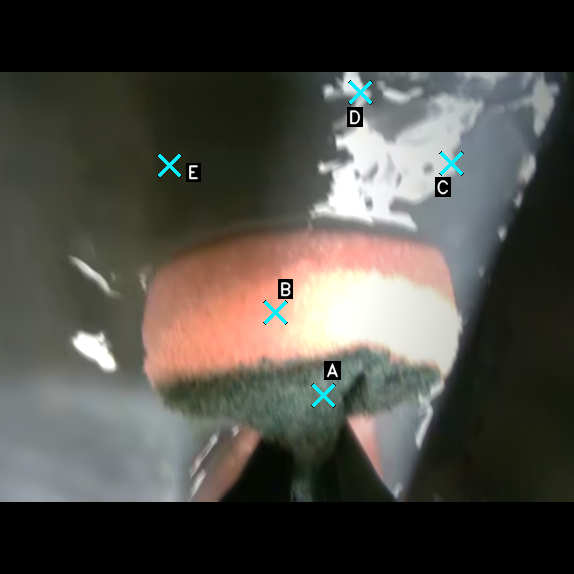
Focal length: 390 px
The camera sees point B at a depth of 2.9 inches.
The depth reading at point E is 3.0 inches.
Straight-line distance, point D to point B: 1.7 inches.
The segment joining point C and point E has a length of 2.3 inches.
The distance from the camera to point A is 2.9 inches.
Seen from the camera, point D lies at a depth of 2.7 inches.
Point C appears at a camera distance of 3.1 inches.
